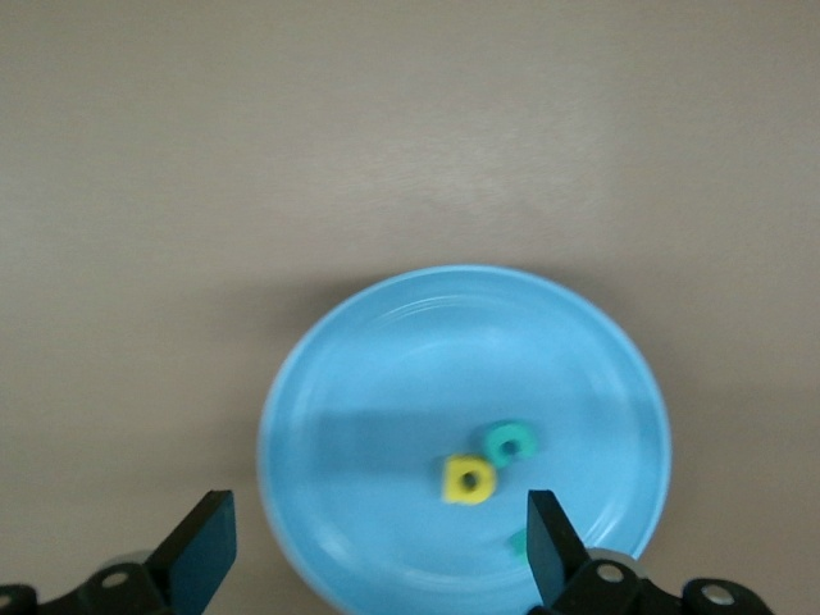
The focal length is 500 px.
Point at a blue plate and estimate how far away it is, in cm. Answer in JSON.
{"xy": [440, 352], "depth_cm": 25.2}
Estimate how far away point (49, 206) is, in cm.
25.1
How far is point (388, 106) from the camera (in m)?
0.24
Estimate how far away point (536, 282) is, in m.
0.23
